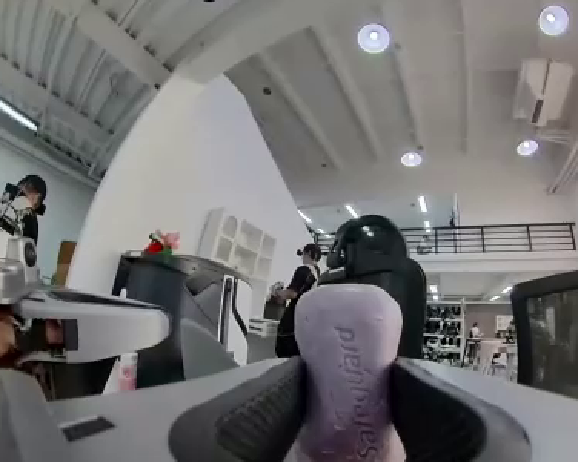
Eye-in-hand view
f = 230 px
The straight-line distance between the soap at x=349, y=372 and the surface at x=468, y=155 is 22ft.
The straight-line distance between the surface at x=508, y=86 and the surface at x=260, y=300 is 19ft.
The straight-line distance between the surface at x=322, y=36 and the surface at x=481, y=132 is 13ft.
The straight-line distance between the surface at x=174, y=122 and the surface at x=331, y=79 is 13ft.
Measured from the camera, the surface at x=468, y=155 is 15ft away.
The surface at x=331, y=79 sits 14ft from the camera.
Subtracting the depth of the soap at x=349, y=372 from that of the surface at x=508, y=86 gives 9ft.
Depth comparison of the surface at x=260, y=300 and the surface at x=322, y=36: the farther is the surface at x=322, y=36.
